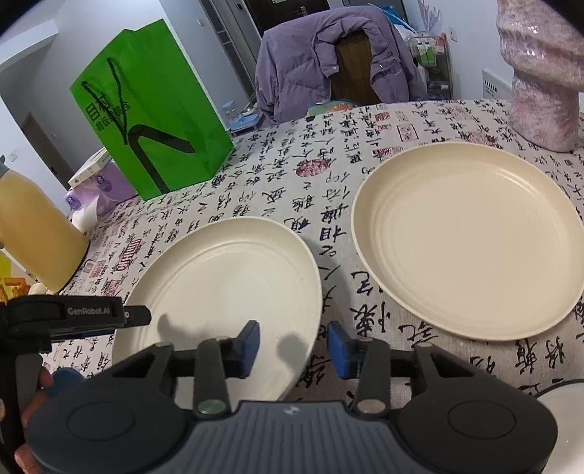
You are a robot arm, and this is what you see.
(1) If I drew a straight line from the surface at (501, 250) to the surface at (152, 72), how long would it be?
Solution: 44.2 centimeters.
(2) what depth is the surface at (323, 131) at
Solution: 37.2 centimeters.
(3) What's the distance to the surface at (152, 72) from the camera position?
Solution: 26.3 centimeters.
